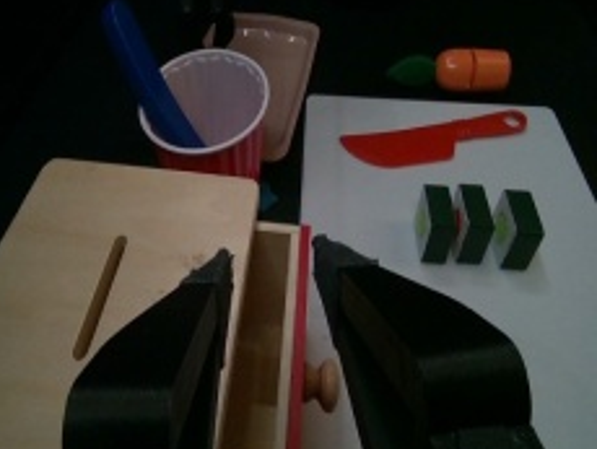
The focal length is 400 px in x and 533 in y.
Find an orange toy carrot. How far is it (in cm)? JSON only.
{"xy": [465, 66], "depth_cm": 43.2}
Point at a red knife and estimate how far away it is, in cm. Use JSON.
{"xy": [439, 141], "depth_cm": 40.8}
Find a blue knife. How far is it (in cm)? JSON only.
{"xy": [141, 63], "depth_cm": 28.3}
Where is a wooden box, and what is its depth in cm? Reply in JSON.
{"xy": [125, 302], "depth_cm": 20.6}
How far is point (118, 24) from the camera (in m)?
0.273
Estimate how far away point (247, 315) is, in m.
0.287
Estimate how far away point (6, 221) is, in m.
0.382
